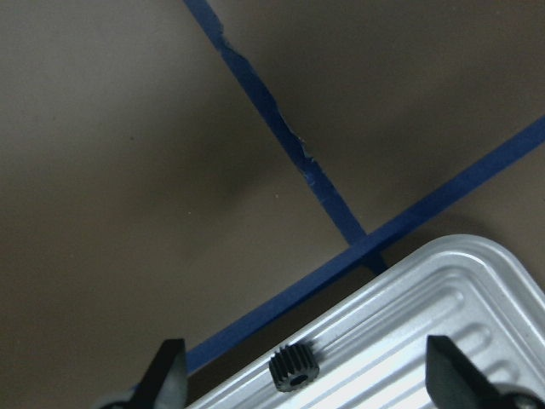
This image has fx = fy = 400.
Q1. tool tip to the small black toothed bearing gear, distance please
[centimetres] Format: JSON
A1. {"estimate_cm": 2.7}

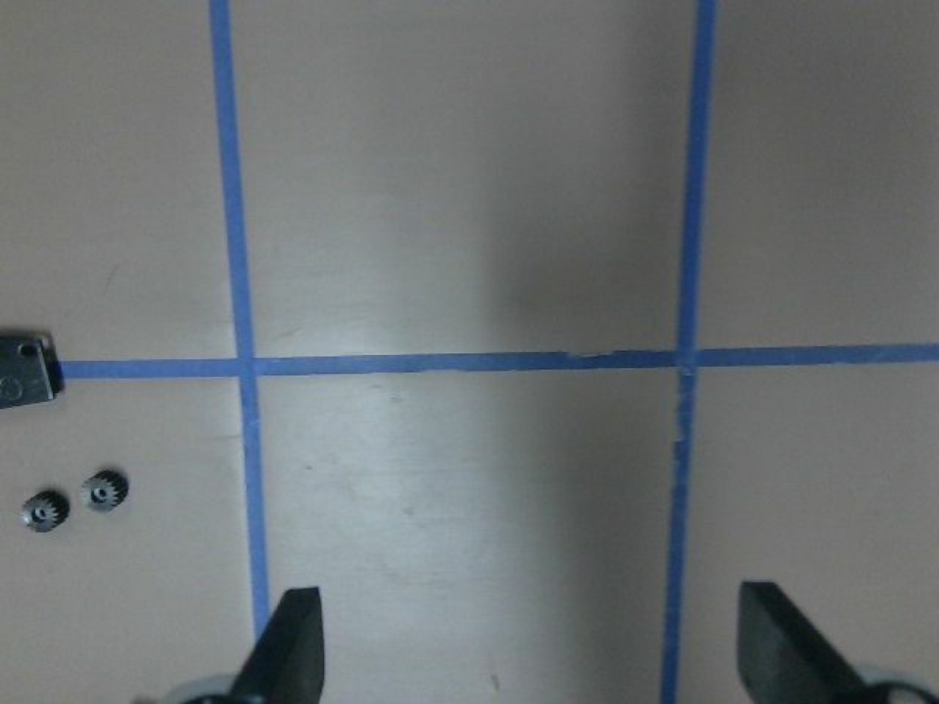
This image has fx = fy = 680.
Q2. tool tip to the small black toothed bearing gear at 103,490, distance please
[centimetres] Format: JSON
A2. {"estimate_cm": 31.9}

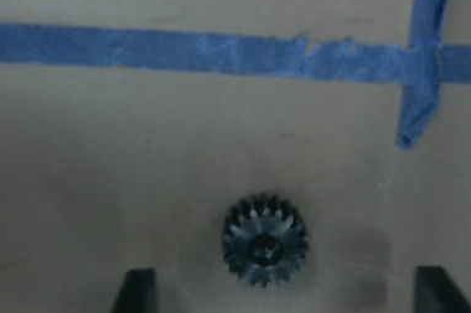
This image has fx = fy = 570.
Q3. tool tip to the small black toothed bearing gear, distance please
[centimetres] Format: JSON
A3. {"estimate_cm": 2.3}

